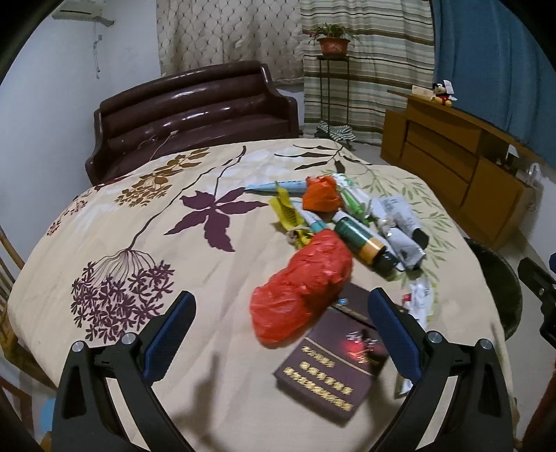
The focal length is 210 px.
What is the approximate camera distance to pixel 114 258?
0.205m

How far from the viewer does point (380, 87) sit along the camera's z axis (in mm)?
1591

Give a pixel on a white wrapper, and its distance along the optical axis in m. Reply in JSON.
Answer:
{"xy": [418, 299], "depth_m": 0.136}

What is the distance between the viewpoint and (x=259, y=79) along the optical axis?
1.831 metres

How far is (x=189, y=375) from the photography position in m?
0.118

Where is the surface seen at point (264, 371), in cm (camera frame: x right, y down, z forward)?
(-1.1, 9.4, 12.3)

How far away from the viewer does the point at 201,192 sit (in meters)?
0.304

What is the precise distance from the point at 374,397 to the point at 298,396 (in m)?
0.051

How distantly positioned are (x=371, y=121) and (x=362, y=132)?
0.550ft

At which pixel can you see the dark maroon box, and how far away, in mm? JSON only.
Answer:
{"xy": [333, 365], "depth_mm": 107}

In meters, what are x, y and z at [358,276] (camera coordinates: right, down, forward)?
(0.069, 0.038, 0.179)

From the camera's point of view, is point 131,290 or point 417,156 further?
point 417,156

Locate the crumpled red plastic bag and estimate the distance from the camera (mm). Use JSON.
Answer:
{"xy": [302, 289], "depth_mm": 139}

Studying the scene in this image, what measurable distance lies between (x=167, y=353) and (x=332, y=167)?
0.344m

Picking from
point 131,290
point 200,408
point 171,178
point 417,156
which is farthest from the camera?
point 417,156

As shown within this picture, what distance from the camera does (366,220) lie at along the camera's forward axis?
0.230 metres

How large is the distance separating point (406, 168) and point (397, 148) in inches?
7.74

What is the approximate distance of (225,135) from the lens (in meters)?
1.523

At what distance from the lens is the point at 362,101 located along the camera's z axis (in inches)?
69.74

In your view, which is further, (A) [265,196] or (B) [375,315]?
(A) [265,196]

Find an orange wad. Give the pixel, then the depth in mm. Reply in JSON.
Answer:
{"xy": [321, 196], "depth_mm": 225}

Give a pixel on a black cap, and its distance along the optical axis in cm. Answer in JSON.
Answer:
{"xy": [385, 262], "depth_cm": 17.2}

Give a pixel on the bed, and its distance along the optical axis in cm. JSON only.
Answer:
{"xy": [146, 223], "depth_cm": 25.6}
